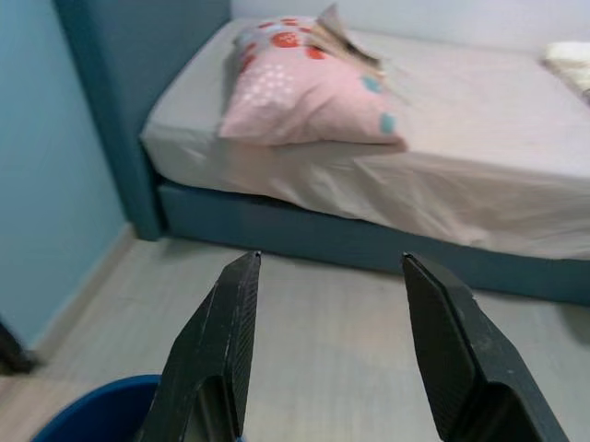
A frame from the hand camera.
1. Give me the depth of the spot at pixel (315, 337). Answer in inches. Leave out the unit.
37.0
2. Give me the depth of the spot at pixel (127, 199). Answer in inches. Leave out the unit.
40.5
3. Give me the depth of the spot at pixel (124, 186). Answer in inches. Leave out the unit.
39.2
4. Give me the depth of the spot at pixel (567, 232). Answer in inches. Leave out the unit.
35.2
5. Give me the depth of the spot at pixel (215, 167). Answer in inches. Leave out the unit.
35.9
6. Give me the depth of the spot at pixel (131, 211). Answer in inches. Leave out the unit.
41.6
